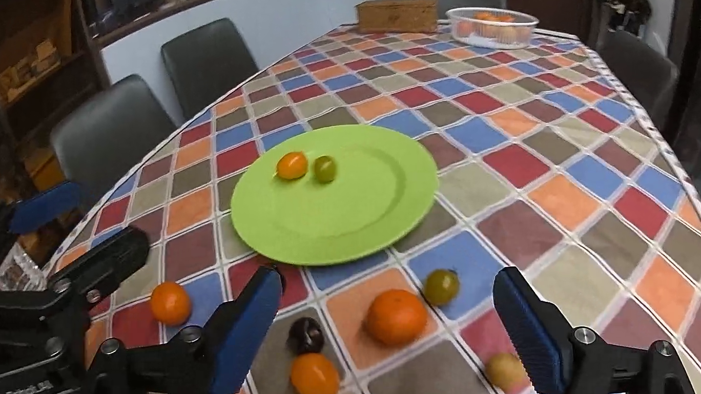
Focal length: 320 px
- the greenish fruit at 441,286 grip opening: 2.8 cm
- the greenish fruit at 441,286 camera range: 21.8 cm
